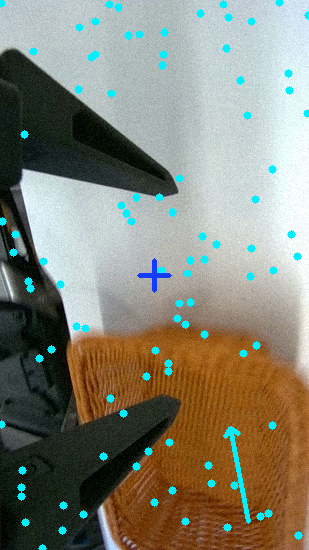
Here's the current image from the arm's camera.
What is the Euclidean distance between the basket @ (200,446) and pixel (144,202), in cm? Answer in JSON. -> {"answer_cm": 27.4}
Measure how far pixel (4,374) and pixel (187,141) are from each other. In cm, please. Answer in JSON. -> {"answer_cm": 44.0}
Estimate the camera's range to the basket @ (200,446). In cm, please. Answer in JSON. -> {"answer_cm": 33.8}
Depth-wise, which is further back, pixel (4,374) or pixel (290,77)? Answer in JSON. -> {"answer": "pixel (4,374)"}
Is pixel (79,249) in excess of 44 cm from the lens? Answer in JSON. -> {"answer": false}
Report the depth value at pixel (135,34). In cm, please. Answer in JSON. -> {"answer_cm": 23.9}
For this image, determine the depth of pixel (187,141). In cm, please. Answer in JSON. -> {"answer_cm": 25.0}
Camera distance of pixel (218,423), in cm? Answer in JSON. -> {"answer_cm": 31.8}
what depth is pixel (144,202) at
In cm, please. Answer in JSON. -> {"answer_cm": 28.3}
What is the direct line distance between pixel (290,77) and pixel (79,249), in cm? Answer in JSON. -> {"answer_cm": 24.0}
